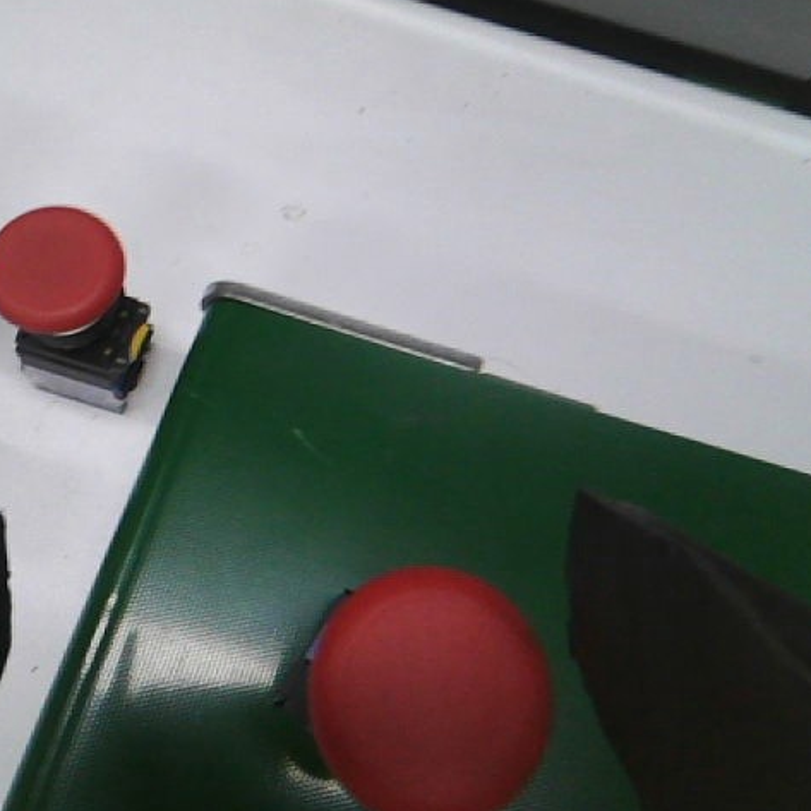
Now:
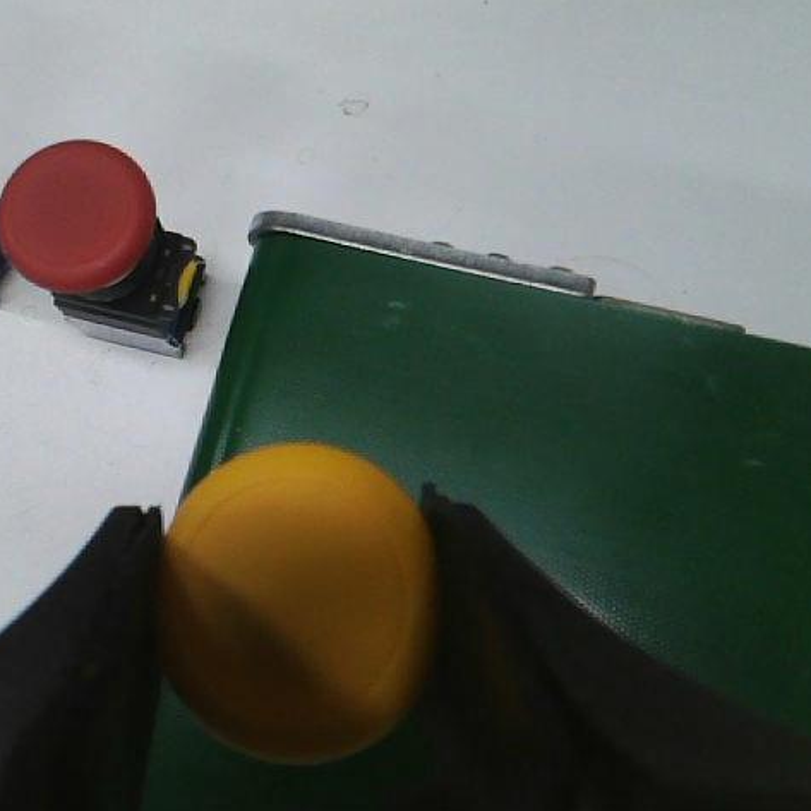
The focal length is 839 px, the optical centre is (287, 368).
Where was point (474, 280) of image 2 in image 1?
[386, 352]
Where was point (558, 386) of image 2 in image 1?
[449, 444]
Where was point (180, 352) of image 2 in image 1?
[122, 408]
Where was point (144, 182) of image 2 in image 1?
[118, 247]
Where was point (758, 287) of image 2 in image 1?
[617, 393]
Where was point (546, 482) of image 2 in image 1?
[435, 522]
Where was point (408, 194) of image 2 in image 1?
[334, 291]
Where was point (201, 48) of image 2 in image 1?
[164, 152]
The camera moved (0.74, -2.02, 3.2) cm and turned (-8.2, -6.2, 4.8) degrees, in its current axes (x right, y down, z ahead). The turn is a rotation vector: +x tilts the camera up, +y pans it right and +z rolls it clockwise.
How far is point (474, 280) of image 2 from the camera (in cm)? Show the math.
Same point in image 1: (386, 352)
Lens distortion: small
Corrected for the turn = (386, 352) rotated by (8.2, 6.2, -4.8) degrees = (475, 217)
Disparity in y = 217 − 280 = -63 px
Pixels from centre = 217 − 368 = -151 px
Depth = (focal length × move down − pixels from centre × move ahead) / disparity = (839 × (-2.02) − (-151) × 3.2) / (-63) = (-1694.78 − (-483.2)) / (-63) = -1211.58 / (-63) = 19.2 cm
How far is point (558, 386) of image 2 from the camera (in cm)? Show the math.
Same point in image 1: (449, 444)
Lens distortion: small
Corrected for the turn = (449, 444) rotated by (8.2, 6.2, -4.8) degrees = (546, 306)
Disparity in y = 306 − 386 = -80 px
Pixels from centre = 306 − 368 = -62 px
Depth = (focal length × move down − pixels from centre × move ahead) / disparity = (839 × (-2.02) − (-62) × 3.2) / (-80) = (-1694.78 − (-198.4)) / (-80) = -1496.38 / (-80) = 18.7 cm
